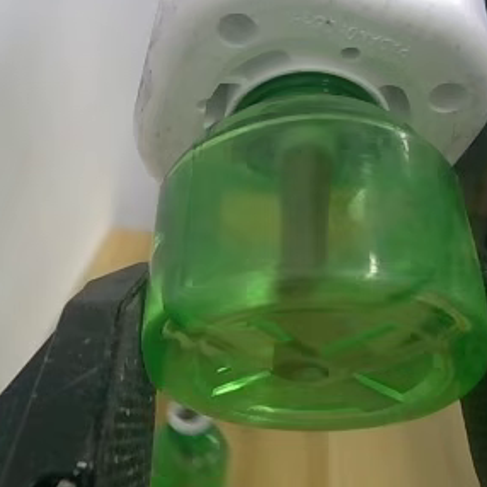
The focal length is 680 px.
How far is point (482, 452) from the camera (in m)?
0.081
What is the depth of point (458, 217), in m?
0.082
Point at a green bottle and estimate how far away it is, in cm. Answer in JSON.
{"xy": [317, 300], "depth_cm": 7.2}
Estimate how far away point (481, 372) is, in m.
0.078
